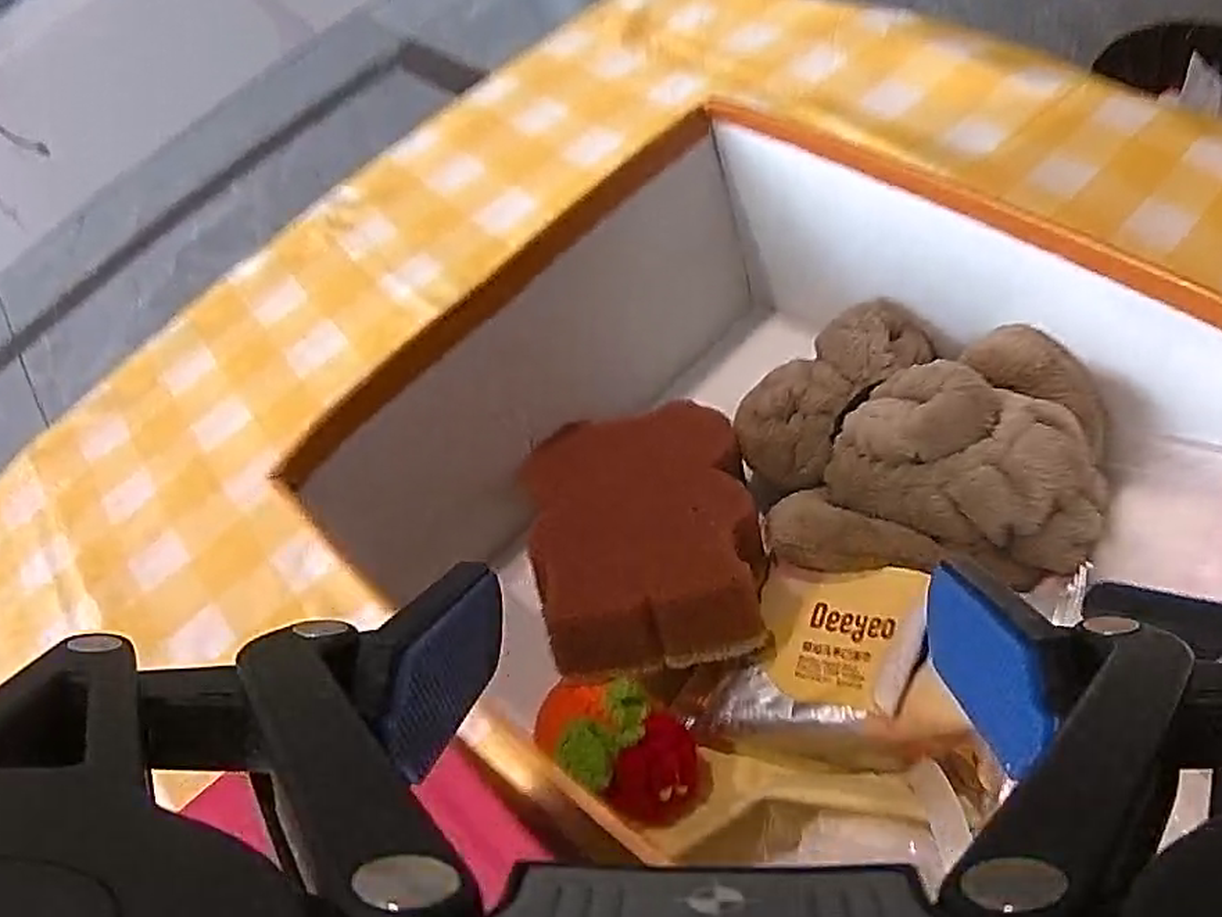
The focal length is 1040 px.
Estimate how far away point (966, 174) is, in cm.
48.8
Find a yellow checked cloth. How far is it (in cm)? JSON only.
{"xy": [142, 520], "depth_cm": 43.8}
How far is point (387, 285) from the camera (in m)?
0.517
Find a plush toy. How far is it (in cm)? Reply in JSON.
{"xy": [905, 451], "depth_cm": 31.4}
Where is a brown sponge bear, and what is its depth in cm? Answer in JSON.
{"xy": [651, 563], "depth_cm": 29.9}
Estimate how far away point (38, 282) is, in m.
1.380
